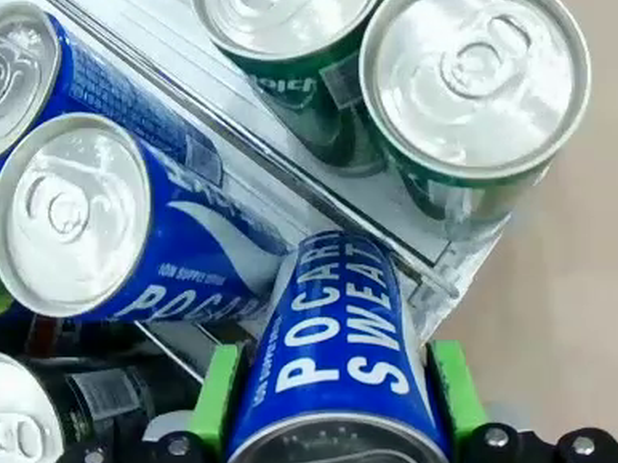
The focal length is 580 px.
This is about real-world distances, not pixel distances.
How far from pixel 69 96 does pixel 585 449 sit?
152 millimetres

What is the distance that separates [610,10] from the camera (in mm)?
249

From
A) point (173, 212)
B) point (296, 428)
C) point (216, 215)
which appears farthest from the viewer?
point (216, 215)

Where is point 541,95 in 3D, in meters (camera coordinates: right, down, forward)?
(0.051, -0.029, 0.117)

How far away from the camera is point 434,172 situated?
120 millimetres

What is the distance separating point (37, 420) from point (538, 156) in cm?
15.3

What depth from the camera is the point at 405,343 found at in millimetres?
151

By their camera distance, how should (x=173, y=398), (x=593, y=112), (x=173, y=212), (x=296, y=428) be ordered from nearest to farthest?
1. (x=296, y=428)
2. (x=173, y=212)
3. (x=173, y=398)
4. (x=593, y=112)

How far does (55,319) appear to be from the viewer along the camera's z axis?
7.81 inches

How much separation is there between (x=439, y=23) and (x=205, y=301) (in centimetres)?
10.8

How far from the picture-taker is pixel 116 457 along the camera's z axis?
112 mm

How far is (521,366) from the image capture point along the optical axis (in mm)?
241

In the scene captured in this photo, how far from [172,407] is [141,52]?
192mm

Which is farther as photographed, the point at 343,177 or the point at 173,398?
the point at 343,177

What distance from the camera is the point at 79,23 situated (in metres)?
0.32

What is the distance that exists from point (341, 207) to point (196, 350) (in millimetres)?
92

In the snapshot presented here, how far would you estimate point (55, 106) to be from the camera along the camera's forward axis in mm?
142

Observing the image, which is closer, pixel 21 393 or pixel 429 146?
pixel 429 146

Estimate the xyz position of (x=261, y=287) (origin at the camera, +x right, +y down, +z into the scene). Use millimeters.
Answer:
(-18, 21, 217)

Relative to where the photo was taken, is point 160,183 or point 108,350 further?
point 108,350

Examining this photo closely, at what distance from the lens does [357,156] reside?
223mm

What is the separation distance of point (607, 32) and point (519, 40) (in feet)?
0.57

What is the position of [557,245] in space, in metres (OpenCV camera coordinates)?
(0.112, 0.008, 0.244)
